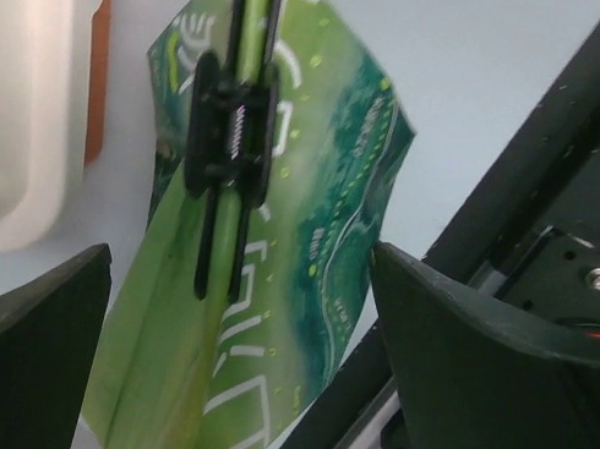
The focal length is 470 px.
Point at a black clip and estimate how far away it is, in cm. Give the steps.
Position in the image: (229, 153)
Opposite edges: (189, 124), (273, 134)
Apparent size = √((273 - 189)² + (134 - 124)²) = 85 px
True size ≈ 2.5 cm
Distance from the camera = focal length × true size / apparent size = 470 × 2.5 / 85 = 13.8 cm
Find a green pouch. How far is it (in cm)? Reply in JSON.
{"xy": [198, 381], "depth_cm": 15.9}
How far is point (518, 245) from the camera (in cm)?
30.7
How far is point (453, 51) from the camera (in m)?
0.29
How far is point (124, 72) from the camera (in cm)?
34.5
